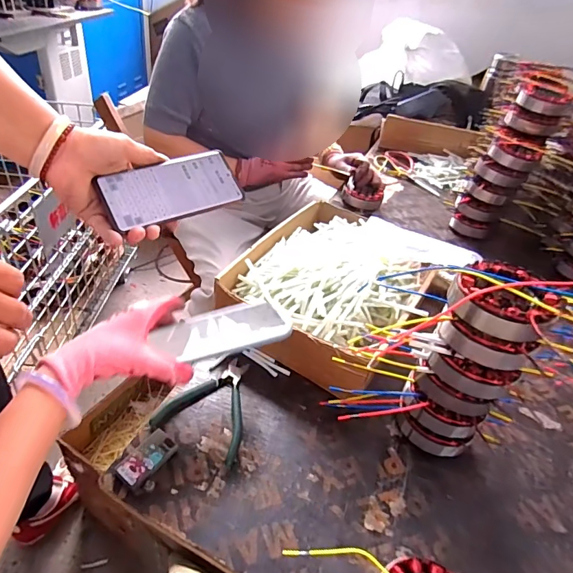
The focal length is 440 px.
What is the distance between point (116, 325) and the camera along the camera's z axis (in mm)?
422

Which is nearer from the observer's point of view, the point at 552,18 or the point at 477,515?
the point at 477,515

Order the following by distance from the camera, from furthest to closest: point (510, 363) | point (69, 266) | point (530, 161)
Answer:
point (69, 266) → point (530, 161) → point (510, 363)

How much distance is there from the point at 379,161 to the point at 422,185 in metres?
0.12

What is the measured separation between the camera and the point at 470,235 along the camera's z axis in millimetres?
945

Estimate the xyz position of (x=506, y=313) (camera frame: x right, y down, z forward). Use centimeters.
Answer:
(18.6, 2.3, 41.5)

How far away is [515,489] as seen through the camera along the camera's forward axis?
1.773ft

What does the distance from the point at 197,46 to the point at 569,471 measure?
3.013 feet

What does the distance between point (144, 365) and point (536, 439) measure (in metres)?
0.49

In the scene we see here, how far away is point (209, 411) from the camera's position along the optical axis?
0.55 metres

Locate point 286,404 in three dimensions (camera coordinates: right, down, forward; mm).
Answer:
(-5, 152, 575)

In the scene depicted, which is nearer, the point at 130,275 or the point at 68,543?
the point at 68,543

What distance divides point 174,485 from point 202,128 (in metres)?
0.78

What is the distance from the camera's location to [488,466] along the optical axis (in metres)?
0.56

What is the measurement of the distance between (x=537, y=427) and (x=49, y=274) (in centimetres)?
95.5

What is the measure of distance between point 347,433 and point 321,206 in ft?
1.34

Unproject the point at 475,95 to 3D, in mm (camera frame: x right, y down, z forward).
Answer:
(496, -519, 1267)

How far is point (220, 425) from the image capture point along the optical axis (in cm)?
53.2

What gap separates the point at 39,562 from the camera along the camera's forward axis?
87.8cm

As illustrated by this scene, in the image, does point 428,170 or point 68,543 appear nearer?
point 68,543

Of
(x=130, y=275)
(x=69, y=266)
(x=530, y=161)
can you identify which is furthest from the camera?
(x=130, y=275)

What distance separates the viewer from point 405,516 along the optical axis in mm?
493

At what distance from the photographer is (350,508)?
0.49 metres
